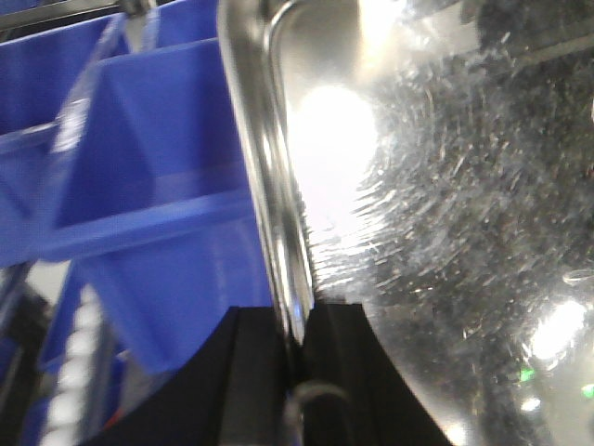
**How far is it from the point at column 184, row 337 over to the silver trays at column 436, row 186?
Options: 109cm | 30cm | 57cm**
30cm

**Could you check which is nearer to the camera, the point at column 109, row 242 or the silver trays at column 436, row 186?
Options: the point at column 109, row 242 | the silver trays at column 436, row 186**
the silver trays at column 436, row 186

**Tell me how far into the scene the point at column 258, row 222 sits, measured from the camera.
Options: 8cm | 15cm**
15cm

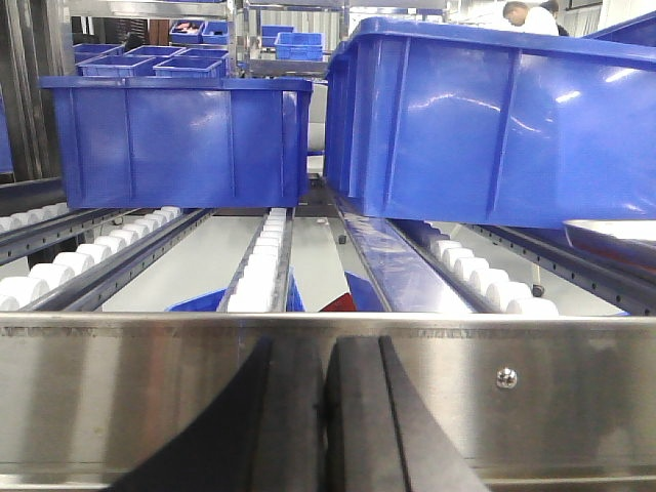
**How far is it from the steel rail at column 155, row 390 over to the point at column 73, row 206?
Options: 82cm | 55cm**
55cm

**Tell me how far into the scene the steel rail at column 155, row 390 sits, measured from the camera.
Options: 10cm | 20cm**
20cm

